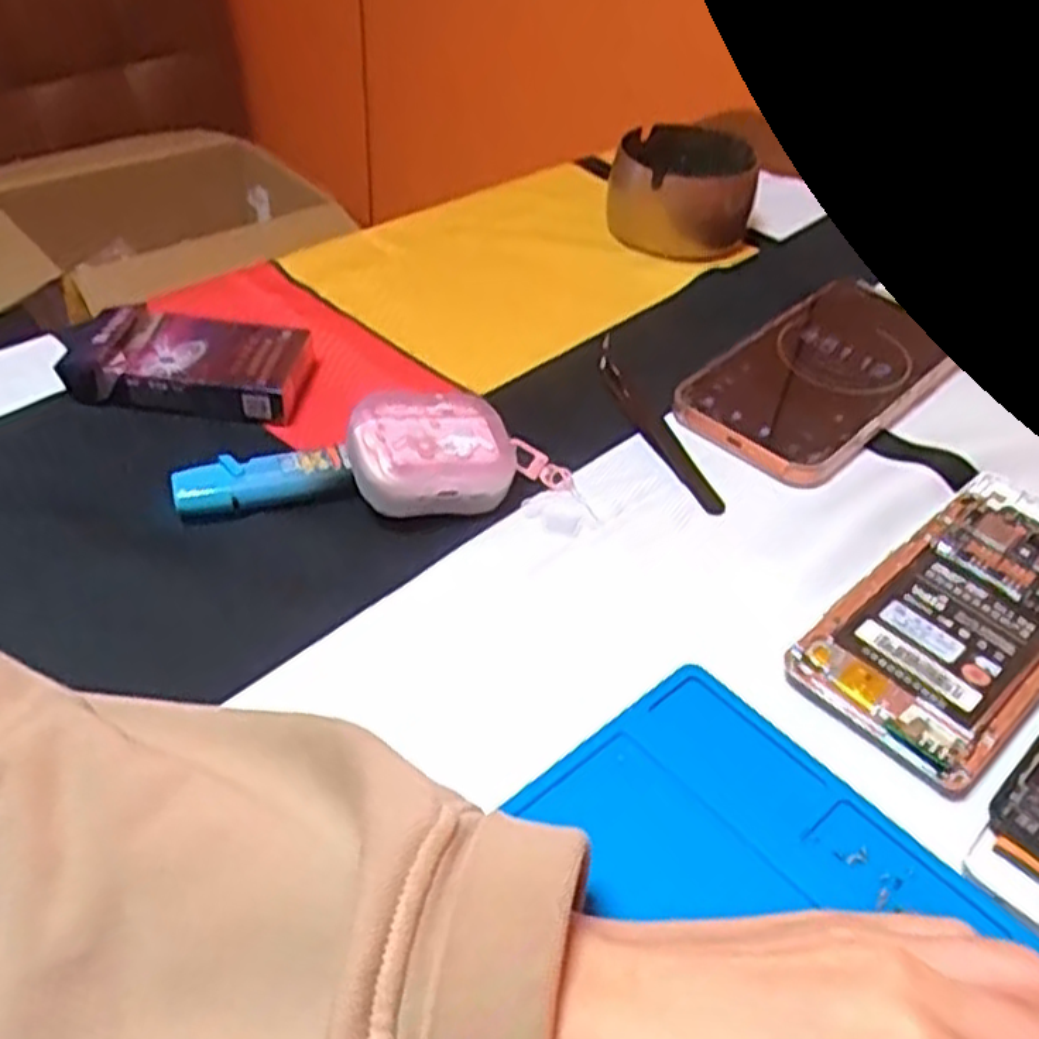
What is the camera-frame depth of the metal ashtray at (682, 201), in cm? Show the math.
Edges: (606, 190), (757, 190)
True span parallel to the image plane ≈ 9.0 cm
Span in pixels = 757 - 606 = 151 px
Focal length ≈ 970 px
Depth = focal length × true span / span in pixels = 970 × 9.0 / 151 = 57.8 cm
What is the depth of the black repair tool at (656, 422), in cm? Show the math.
Edges: (601, 342), (718, 516)
True span parallel to the image plane ≈ 9.7 cm
Span in pixels = √((718 - 601)² + (516 - 342)²) = 210 px
Depth = focal length × true span / span in pixels = 970 × 9.7 / 210 = 44.8 cm
